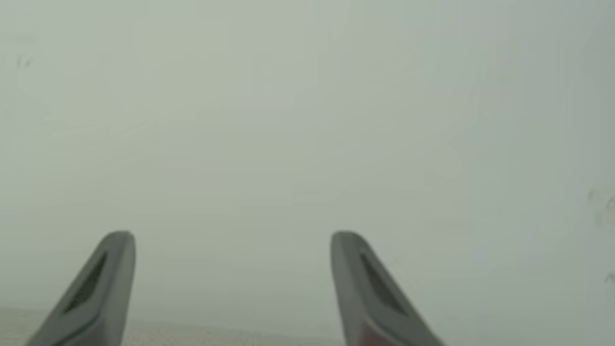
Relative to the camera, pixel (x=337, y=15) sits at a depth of 59 centimeters.
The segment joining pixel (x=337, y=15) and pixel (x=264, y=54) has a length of 9 centimeters.
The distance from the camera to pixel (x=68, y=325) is 8 centimeters.
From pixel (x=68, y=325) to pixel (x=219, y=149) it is 55 centimeters.
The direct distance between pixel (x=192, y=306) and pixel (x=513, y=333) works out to 42 centimeters.
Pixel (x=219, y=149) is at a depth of 62 centimeters.
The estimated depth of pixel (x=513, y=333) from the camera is 66 centimeters.
